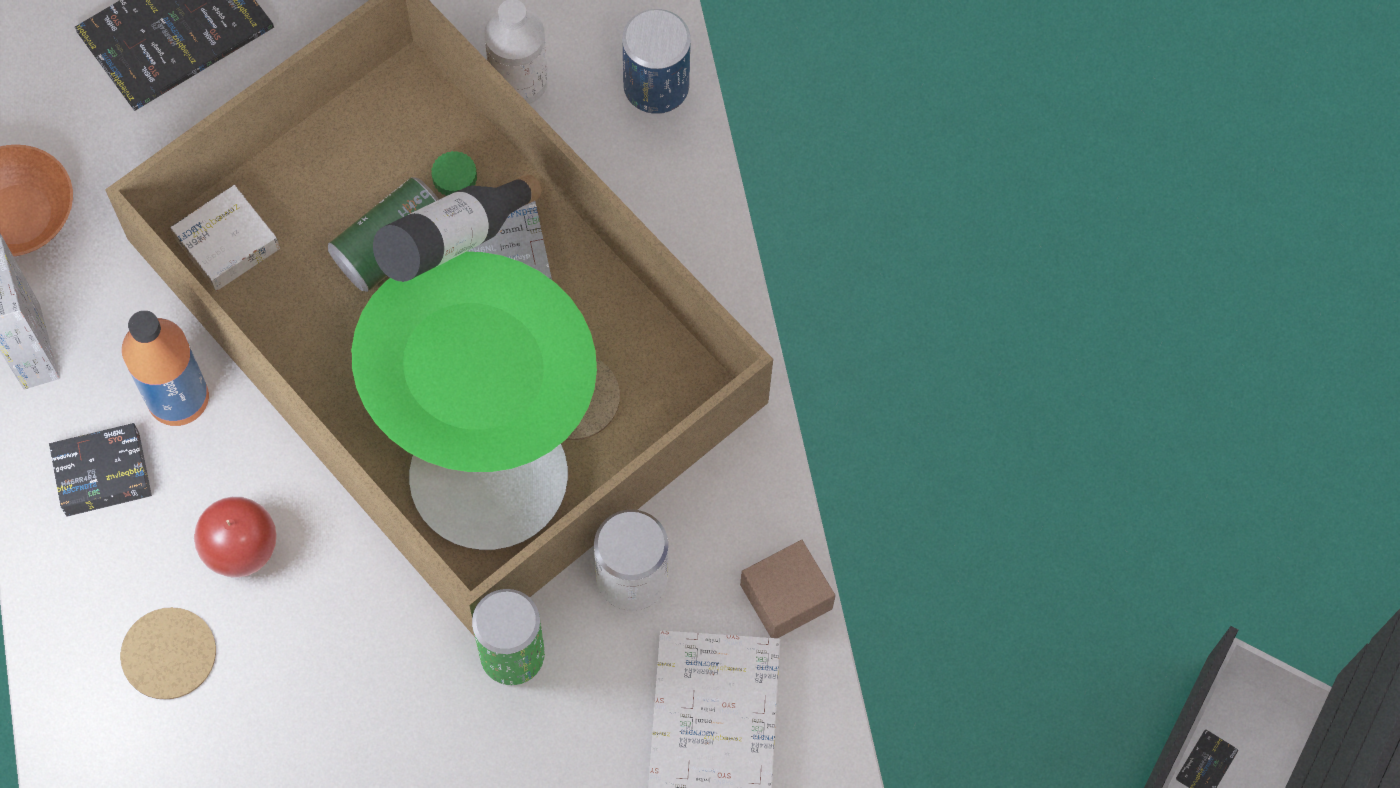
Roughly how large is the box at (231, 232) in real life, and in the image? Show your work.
Physical span ≈ 8.5 cm
Edges: (192, 259), (258, 215)
Apparent span = √((258 - 192)² + (259 - 215)²) = 79 px
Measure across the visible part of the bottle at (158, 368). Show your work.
Physical span ≈ 6.5 cm
Edges: (134, 381), (192, 352)
Apparent span = √((192 - 134)² + (381 - 352)²) = 65 px
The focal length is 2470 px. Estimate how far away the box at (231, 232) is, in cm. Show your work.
Distance = focal length · physical span / apparent span = 2470 · 8.5 / 79 = 265.8 cm
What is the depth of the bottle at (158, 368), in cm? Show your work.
Distance = focal length · physical span / apparent span = 2470 · 6.5 / 65 = 247.0 cm
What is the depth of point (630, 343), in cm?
264.7
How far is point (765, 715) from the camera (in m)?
2.48
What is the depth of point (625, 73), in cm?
271.2
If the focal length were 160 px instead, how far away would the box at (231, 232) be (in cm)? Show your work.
Distance = focal length · physical span / apparent span = 160 · 8.5 / 79 = 17.2 cm
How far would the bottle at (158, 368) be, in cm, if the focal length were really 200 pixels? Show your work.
Distance = focal length · physical span / apparent span = 200 · 6.5 / 65 = 20.0 cm
